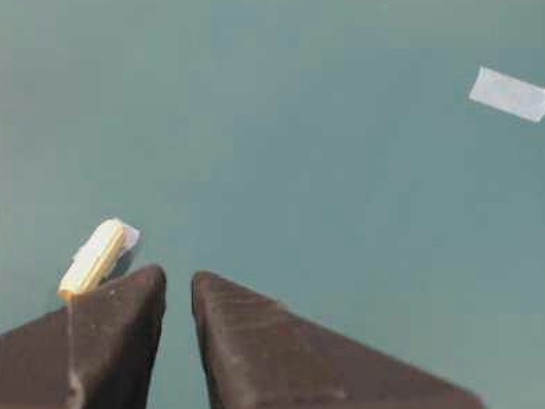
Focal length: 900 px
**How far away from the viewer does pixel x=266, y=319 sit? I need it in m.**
~0.118 m

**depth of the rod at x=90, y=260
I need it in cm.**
~22.9 cm

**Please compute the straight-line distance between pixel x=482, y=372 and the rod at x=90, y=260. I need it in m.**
~0.110 m

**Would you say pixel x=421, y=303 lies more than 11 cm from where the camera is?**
yes

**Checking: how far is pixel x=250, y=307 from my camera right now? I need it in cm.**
~12.4 cm

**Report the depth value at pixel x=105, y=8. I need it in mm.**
~297 mm

